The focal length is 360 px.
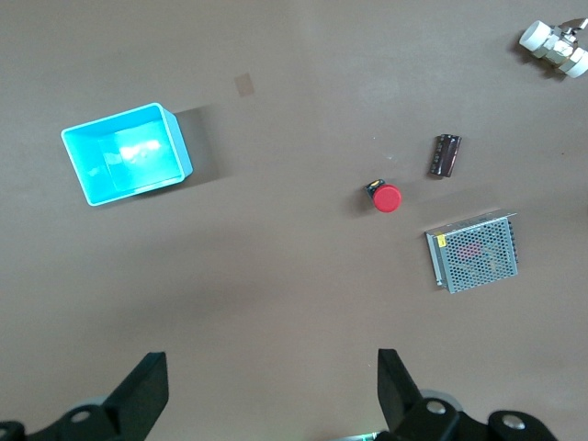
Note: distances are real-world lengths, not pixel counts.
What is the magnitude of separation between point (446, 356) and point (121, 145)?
645 mm

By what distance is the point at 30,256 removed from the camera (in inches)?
23.07

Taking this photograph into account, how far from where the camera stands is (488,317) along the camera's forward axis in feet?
1.982

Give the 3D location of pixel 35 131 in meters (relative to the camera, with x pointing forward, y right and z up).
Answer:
(0.545, -0.404, 0.143)

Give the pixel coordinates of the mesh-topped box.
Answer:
(473, 251)

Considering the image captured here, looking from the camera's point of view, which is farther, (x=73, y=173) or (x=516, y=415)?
(x=73, y=173)

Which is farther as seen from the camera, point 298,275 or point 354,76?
point 298,275

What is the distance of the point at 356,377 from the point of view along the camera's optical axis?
62.9 centimetres

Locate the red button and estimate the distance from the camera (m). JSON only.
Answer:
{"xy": [384, 197], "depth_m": 0.487}

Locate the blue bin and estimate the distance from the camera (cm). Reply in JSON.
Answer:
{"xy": [126, 164], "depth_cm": 55.5}

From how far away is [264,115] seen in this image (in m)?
0.539

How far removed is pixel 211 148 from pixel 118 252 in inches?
9.19

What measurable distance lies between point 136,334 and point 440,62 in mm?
660

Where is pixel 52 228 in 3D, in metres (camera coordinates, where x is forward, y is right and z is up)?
(0.576, -0.398, -0.006)

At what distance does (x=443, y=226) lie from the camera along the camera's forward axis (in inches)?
22.51

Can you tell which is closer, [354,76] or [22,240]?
[354,76]

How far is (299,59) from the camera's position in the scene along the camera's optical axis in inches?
20.54

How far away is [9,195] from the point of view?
56.5cm

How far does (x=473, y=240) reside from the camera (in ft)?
1.768

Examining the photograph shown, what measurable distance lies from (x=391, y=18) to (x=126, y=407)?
566mm
